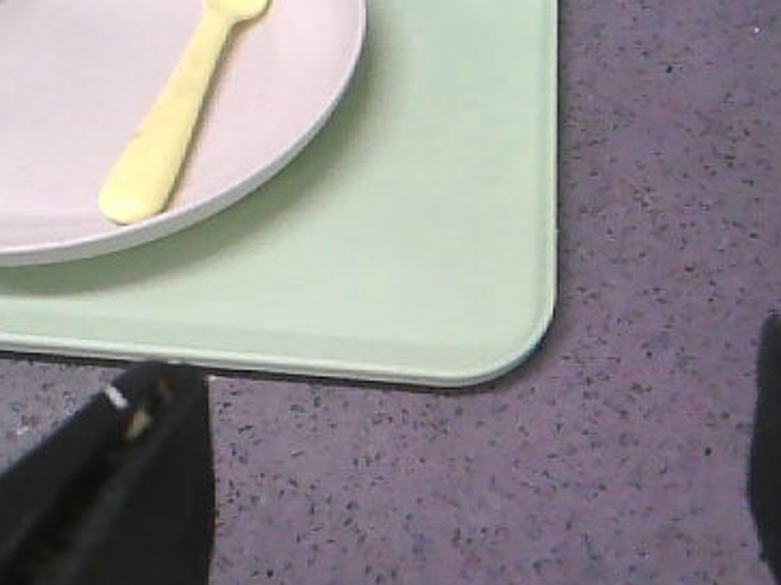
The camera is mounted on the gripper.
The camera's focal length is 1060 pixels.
Please find the distance between the plate at (26,89) and the gripper's fingertips.
Distance is 339 mm.
Can you tell how far the light-green tray at (396,259) is from the camera?
About 365 mm.
I need to center on the fork at (143,179). Shift left or right?
Pretty sure it's left.
Tell me whether the light-green tray at (396,259) sits left of the fingers. True or false?
true
